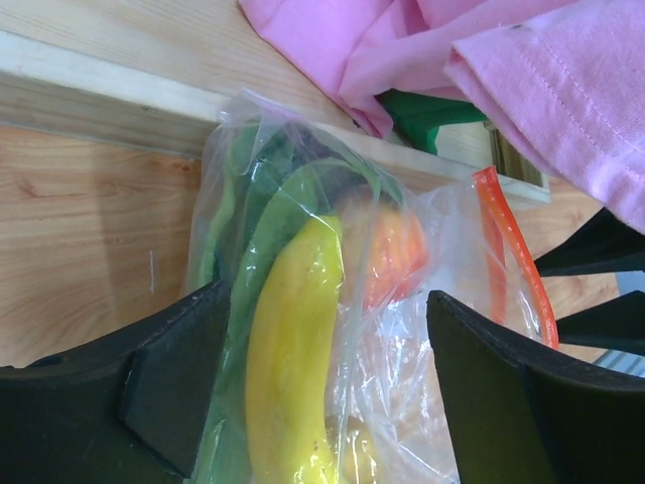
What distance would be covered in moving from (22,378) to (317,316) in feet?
0.363

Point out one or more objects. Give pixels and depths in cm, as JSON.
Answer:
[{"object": "brown wooden tabletop", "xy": [81, 232], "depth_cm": 19.0}, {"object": "pink garment", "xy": [564, 91], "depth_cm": 11.8}, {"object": "yellow banana", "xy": [287, 343], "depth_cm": 14.9}]

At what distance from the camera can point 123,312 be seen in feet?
0.645

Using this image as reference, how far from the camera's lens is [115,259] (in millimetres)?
197

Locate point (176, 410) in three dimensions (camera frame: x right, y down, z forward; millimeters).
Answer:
(-39, 42, 99)

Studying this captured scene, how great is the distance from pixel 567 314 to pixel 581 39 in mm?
500

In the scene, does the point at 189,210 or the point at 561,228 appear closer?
the point at 189,210

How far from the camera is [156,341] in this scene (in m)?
0.088

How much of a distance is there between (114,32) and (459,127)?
317 millimetres

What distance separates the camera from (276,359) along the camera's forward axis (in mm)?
148

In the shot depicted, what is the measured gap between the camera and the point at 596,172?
0.127 metres

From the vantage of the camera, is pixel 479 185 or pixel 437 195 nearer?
pixel 479 185

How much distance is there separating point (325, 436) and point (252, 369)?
40 millimetres

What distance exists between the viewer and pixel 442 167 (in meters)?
0.294

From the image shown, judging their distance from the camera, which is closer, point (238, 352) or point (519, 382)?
point (519, 382)

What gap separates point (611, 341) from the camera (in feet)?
0.759

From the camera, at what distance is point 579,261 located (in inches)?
8.82

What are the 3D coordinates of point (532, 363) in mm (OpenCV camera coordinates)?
(41, 24, 78)
